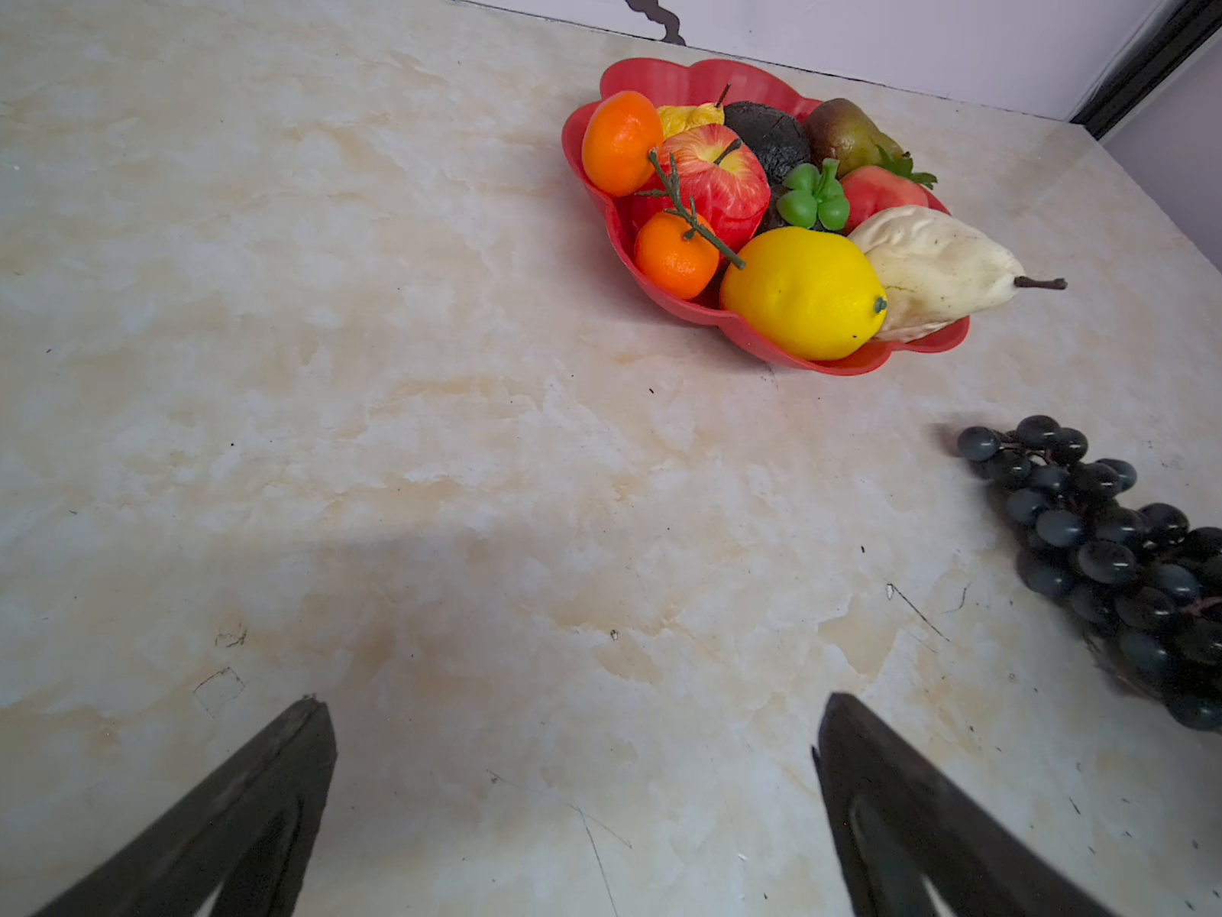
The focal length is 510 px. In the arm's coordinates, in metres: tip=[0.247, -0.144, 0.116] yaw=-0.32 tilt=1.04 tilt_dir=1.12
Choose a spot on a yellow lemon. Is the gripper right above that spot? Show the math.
Yellow lemon: pixel (802, 293)
Going straight down, the gripper lands at: (506, 755)
Offset right in the picture ≈ 0.119 m
Offset up in the picture ≈ 0.171 m
Picture right, in the arm's axes = (cos(yaw), sin(yaw)) = (cos(-0.32), sin(-0.32)) = (0.949, -0.315)
Picture up, in the arm's axes = (-sin(yaw), cos(yaw)) = (0.315, 0.949)
Move = offset right × picture right + offset up × picture up = 0.119 × (0.949, -0.315) + 0.171 × (0.315, 0.949) = (0.167, 0.125) m
Goal = tip + move = (0.247, -0.144) + (0.167, 0.125) = (0.414, -0.019) m
Length of the move = √(0.167² + 0.125²) = 0.209 m
Lined up (within 0.02 m)? 0.209 ≥ 0.02, so no
